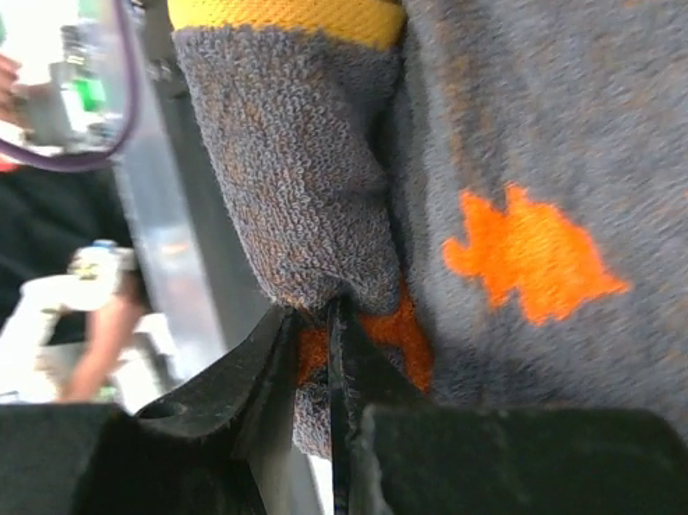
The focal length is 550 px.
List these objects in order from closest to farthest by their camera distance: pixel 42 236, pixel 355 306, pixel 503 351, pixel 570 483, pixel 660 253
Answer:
pixel 570 483 < pixel 660 253 < pixel 503 351 < pixel 355 306 < pixel 42 236

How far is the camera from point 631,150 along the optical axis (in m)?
0.082

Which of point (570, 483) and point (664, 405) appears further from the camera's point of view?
point (664, 405)

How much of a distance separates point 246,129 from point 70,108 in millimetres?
822

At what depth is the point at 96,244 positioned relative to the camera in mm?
994

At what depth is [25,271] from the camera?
0.960 m

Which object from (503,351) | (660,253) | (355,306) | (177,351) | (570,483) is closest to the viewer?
(570,483)

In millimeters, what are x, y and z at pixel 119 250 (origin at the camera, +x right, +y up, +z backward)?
(-418, 13, -1010)

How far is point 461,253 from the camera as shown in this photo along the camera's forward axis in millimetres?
109

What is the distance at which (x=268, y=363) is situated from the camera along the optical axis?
0.317 ft

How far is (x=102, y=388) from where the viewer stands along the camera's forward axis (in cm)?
103.0

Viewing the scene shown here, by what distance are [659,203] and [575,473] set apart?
2.41 inches

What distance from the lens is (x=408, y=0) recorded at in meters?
0.104

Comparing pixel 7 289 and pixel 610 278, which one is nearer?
pixel 610 278

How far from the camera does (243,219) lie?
0.130 meters

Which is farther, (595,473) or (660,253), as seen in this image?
(660,253)

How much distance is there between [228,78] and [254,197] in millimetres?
27

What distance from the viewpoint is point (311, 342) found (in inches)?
4.93

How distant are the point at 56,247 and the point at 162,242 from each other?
21.66 inches

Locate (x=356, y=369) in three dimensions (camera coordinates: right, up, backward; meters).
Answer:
(0.002, -0.019, -0.094)

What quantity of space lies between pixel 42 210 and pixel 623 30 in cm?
105.3

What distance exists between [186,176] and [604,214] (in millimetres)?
293

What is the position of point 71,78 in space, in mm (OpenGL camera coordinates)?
(-395, 259, -774)
